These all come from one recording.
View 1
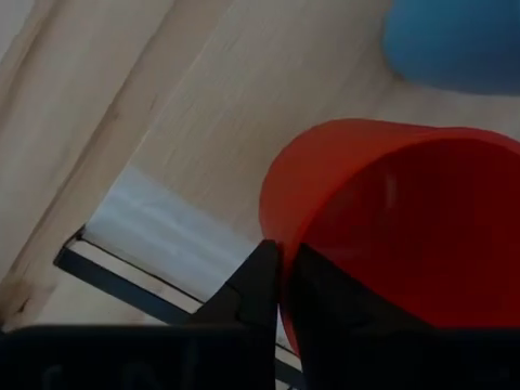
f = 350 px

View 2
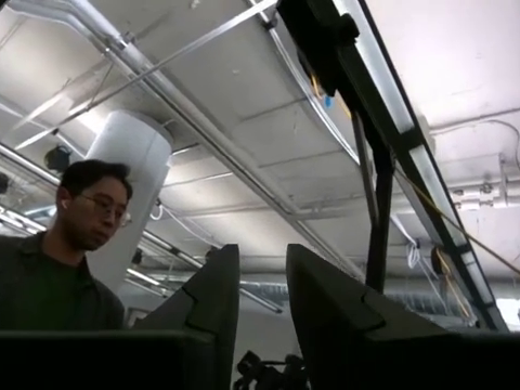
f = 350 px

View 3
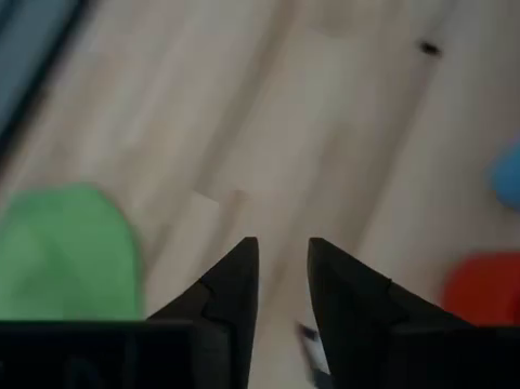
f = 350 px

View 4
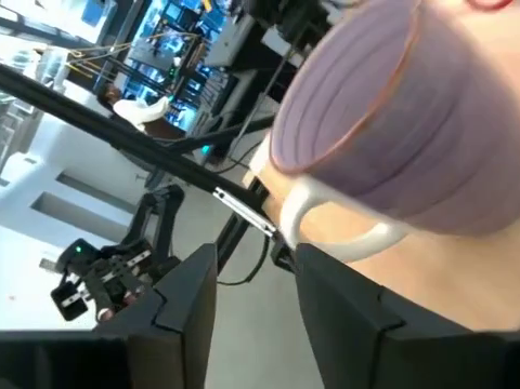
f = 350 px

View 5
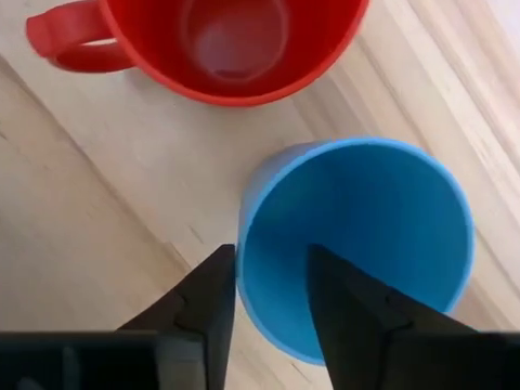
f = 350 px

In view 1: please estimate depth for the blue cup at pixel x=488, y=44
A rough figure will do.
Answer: Around 0.12 m.
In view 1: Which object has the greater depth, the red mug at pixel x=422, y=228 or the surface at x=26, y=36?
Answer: The surface at x=26, y=36.
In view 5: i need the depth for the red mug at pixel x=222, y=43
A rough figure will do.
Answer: Around 0.20 m.
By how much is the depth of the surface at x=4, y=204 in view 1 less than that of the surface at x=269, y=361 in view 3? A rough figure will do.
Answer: 0.09 m.
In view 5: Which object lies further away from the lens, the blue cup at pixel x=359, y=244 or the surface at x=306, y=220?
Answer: The surface at x=306, y=220.
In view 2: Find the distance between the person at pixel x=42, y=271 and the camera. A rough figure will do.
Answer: Around 0.79 m.
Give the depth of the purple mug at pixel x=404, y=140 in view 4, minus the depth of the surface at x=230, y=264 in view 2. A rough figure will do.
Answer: 0.04 m.
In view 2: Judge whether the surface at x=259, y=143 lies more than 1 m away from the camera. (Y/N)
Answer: Y.
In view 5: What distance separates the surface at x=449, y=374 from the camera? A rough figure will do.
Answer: Around 0.05 m.
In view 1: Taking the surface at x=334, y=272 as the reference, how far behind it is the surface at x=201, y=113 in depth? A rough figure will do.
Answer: Around 0.11 m.
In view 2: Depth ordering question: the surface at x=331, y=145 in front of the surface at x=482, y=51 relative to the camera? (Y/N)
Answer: N.
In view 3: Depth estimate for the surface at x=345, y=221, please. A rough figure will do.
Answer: Around 0.43 m.
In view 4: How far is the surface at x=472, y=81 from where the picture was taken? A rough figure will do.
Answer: Around 0.13 m.
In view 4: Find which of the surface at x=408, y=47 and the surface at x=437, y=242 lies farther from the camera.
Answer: The surface at x=437, y=242.
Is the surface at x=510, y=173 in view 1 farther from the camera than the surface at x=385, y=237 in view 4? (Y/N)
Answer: N.
